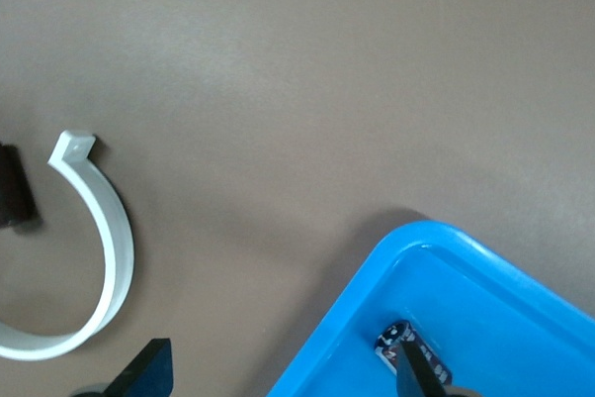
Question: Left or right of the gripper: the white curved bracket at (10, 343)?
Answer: left

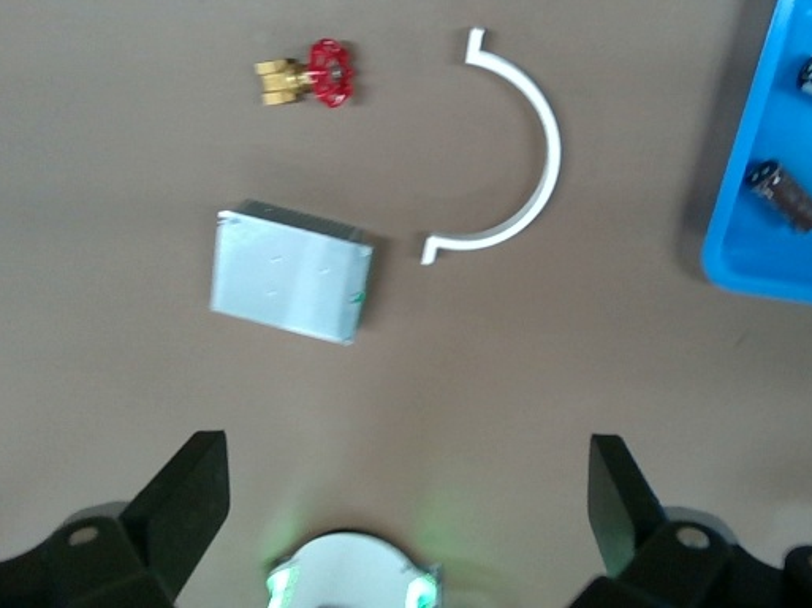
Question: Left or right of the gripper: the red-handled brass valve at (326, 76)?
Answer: left

